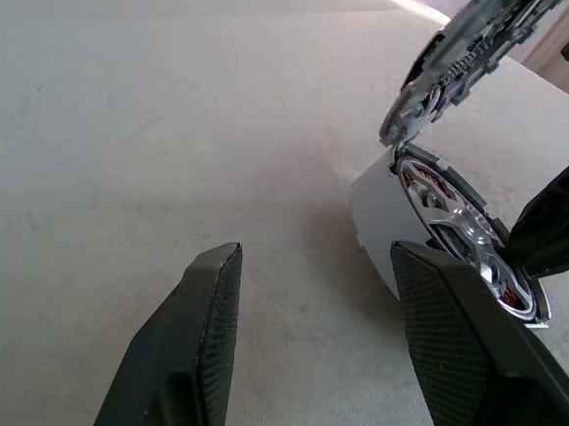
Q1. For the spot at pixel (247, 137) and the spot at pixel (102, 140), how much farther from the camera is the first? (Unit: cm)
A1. 4.0

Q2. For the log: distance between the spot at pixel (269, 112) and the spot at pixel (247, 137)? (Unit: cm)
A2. 3.3

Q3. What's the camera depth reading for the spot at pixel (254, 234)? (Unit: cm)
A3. 16.2

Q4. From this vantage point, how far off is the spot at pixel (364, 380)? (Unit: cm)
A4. 13.2

